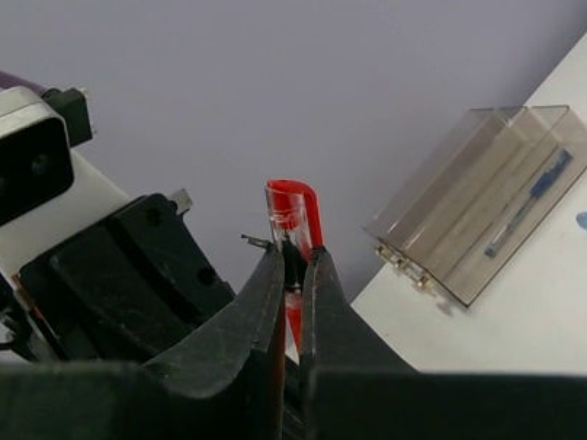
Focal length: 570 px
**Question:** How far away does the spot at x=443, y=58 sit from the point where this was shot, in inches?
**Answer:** 32.5in.

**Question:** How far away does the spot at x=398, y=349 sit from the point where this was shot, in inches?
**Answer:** 24.7in.

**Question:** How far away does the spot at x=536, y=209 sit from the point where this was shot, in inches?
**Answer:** 23.2in.

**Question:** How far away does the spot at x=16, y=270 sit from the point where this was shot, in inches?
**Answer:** 8.5in.

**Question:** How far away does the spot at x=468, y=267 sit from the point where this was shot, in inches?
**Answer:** 24.4in.

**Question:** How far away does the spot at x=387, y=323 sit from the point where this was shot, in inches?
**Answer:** 27.1in.

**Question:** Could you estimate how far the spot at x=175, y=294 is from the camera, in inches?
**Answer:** 8.5in.

